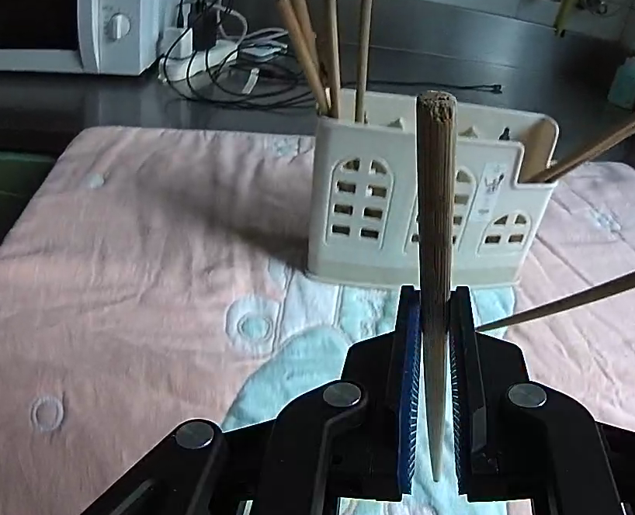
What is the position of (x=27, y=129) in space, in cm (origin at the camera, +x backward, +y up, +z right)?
(-58.9, 15.6, -43.5)

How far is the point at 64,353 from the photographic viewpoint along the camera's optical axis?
0.313m

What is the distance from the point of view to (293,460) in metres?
0.070

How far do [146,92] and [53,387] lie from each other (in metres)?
0.535

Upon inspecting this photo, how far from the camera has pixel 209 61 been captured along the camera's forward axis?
0.784 m

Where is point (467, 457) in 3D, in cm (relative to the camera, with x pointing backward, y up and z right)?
(-7.1, -3.4, 2.2)

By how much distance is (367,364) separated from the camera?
3.83 inches

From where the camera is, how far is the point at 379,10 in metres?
0.963

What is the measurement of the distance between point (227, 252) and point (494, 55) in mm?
923

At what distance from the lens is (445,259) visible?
10.7cm

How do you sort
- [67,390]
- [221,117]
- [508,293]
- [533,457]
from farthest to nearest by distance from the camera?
[221,117], [508,293], [67,390], [533,457]

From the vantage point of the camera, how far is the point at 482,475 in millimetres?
67

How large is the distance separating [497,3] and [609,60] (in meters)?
0.362

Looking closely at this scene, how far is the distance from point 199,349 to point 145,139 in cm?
32.0

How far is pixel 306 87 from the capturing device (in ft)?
2.511

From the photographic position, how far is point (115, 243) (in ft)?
1.330

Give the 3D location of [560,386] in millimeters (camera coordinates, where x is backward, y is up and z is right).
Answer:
(-320, -104, 176)

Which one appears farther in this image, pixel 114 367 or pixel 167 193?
pixel 167 193

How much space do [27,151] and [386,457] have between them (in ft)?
2.366

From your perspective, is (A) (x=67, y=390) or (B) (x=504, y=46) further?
(B) (x=504, y=46)

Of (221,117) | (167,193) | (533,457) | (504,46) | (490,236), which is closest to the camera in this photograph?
(533,457)

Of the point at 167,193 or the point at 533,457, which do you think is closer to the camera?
the point at 533,457

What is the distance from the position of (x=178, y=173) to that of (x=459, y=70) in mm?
710
